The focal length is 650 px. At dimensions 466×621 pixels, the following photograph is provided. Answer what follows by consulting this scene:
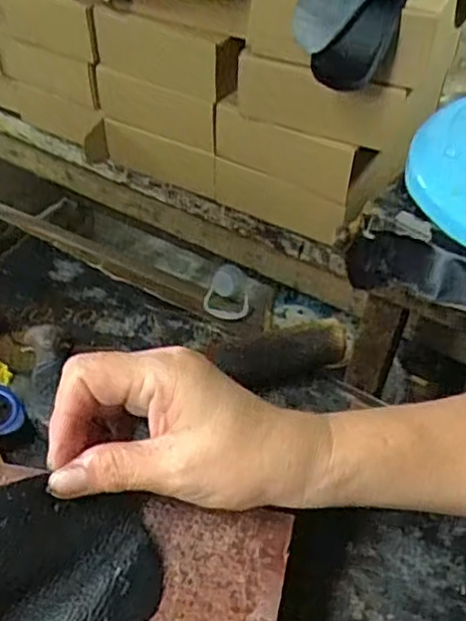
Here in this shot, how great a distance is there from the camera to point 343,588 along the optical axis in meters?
0.292

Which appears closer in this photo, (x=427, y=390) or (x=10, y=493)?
(x=10, y=493)

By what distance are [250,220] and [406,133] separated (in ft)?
0.860

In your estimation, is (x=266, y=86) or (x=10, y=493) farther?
(x=266, y=86)

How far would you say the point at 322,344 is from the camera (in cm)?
38.0

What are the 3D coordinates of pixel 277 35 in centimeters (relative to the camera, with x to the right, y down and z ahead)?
(4.9, -30.7, 82.9)

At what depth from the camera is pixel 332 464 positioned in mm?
274

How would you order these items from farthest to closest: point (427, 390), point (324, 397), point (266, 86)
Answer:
point (427, 390)
point (266, 86)
point (324, 397)

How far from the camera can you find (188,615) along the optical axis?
0.244 metres

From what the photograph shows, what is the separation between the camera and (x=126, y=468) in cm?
25.9

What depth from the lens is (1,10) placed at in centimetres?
110.2

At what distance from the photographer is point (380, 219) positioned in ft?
2.241

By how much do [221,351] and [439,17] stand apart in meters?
0.572

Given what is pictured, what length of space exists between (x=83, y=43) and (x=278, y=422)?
89.8cm

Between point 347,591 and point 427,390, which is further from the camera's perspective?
point 427,390

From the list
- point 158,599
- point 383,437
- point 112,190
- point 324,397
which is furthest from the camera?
point 112,190

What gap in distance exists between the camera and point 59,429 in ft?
0.852

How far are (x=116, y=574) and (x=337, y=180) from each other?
71.2 cm

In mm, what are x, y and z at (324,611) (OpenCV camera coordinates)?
(43, 140, 284)

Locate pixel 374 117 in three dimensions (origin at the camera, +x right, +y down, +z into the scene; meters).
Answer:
(0.162, -0.214, 0.817)

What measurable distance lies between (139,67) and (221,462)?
2.780 ft

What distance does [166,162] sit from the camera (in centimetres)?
106.4

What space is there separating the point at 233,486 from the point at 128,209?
95.9 centimetres
